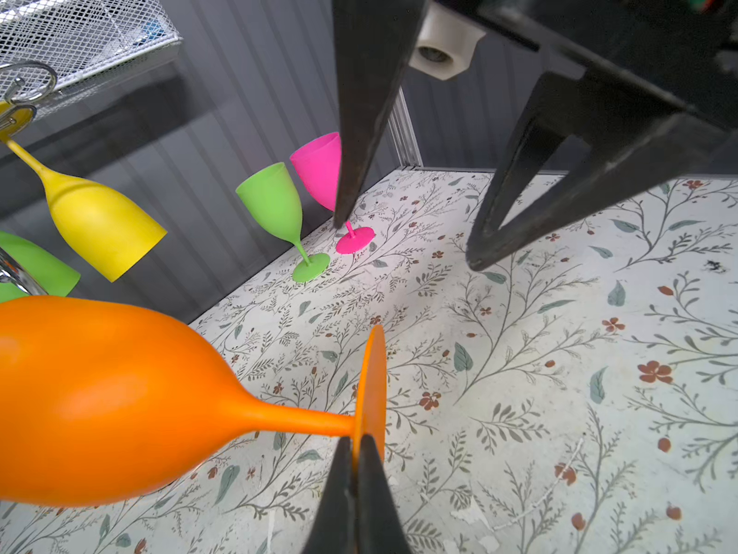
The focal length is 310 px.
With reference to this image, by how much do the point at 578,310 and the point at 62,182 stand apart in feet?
1.720

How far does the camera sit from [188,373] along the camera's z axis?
118 millimetres

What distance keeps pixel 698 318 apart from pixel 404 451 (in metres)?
0.246

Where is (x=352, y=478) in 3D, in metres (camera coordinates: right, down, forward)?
(-0.004, 0.046, 0.076)

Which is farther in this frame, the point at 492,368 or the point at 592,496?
the point at 492,368

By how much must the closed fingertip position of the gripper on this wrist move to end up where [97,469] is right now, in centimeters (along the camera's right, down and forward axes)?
(-8.7, 1.0, 0.7)

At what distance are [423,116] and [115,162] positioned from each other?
1.982ft

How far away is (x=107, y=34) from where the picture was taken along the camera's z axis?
0.382 meters

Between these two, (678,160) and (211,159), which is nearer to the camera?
(678,160)

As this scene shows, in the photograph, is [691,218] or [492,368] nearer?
[492,368]

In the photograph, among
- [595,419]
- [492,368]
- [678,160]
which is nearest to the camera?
[678,160]

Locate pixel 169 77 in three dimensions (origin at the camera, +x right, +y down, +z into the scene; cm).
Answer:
(-32.8, -30.5, 49.5)

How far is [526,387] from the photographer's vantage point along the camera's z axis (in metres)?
0.259

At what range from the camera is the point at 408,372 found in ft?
1.024

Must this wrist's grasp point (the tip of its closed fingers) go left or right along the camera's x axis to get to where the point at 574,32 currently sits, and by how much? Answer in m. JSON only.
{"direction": "right", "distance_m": 0.048}

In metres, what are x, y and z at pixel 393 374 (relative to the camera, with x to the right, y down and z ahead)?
(0.024, 0.093, 0.317)

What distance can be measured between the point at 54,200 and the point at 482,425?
457mm

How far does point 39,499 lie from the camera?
101 millimetres

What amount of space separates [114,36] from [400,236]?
18.13 inches

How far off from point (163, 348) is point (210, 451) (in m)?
0.042

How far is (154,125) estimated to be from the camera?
499mm

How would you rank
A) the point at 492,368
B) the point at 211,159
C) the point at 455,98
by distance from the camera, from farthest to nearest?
the point at 455,98
the point at 211,159
the point at 492,368

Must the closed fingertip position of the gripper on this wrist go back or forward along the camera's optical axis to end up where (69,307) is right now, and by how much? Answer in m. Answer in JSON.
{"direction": "forward", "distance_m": 0.030}

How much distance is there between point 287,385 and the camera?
14.21 inches

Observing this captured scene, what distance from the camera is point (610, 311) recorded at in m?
0.282

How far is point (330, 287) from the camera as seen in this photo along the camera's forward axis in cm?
47.9

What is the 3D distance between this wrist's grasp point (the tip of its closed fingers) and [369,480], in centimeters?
2.1
